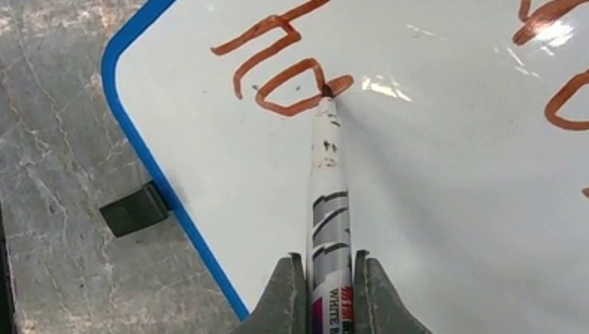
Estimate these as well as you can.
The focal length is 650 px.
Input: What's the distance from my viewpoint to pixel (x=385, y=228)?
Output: 18.7 centimeters.
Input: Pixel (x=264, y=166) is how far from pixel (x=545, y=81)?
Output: 9.0 centimeters.
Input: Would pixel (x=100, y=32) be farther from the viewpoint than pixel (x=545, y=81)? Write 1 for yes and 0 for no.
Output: 1
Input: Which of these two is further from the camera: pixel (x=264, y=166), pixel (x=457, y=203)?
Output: Pixel (x=264, y=166).
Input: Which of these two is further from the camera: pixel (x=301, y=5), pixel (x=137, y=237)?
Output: Pixel (x=137, y=237).
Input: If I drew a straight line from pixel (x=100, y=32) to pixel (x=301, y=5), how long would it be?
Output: 11.2 centimeters.
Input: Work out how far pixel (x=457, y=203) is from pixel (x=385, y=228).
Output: 2.5 centimeters.
